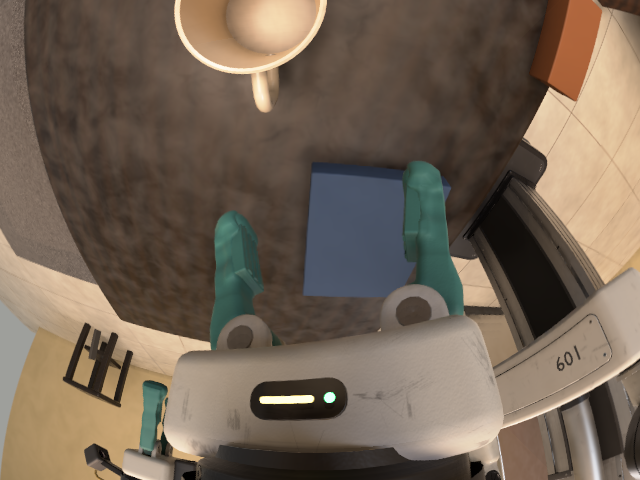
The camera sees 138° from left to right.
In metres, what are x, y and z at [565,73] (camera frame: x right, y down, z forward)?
(0.257, -0.174, 0.152)

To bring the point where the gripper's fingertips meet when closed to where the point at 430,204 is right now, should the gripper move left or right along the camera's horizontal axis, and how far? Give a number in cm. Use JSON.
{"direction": "right", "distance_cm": 3.8}

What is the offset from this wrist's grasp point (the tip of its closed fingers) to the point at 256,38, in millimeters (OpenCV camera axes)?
(-58, -160, 61)

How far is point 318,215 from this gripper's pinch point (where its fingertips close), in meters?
0.18

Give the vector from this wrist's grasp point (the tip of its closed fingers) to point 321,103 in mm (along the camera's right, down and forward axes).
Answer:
(0, -116, 114)

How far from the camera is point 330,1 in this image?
16.5 centimetres

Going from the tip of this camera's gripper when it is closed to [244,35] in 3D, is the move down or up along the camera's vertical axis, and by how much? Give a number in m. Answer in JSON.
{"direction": "up", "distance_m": 0.163}

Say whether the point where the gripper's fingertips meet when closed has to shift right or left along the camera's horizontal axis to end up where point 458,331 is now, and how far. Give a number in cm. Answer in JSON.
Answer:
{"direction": "right", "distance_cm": 2.3}

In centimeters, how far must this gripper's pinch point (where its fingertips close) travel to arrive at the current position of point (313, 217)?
18.3

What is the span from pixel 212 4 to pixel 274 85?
8.9 cm

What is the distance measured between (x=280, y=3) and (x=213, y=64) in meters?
0.10

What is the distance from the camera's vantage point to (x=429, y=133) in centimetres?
25.6

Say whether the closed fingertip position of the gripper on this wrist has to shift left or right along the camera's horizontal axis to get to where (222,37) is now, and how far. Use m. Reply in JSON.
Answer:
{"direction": "left", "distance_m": 0.080}

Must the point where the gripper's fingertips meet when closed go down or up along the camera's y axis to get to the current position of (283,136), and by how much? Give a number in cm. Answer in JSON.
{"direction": "up", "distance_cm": 9.0}

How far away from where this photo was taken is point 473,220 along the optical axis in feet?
2.09

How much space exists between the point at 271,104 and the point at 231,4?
0.382 feet

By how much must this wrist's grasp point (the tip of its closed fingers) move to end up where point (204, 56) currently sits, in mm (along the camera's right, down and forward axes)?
(-72, -95, 3)

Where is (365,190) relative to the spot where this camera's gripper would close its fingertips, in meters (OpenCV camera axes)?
(0.047, -0.036, 0.157)

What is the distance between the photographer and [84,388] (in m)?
1.34

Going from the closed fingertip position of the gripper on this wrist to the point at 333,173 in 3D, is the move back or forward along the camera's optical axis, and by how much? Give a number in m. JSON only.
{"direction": "forward", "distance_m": 0.144}
